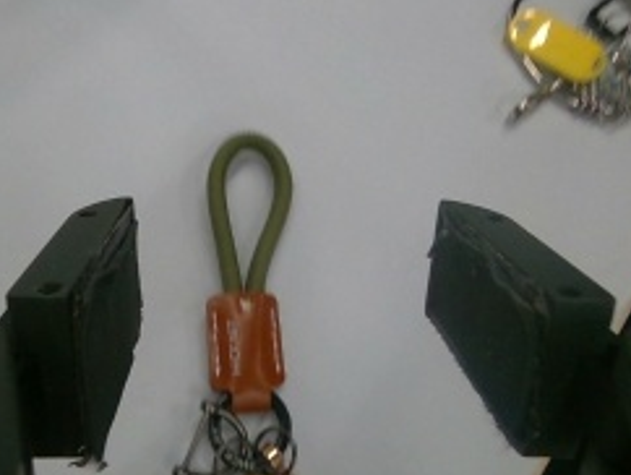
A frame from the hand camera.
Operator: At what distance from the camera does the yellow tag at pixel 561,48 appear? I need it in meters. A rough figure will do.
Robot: Looks like 0.26 m.
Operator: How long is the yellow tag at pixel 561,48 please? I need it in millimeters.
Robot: Probably 47 mm.
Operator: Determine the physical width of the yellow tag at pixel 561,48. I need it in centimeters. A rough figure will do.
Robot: Around 2 cm, I'd say.
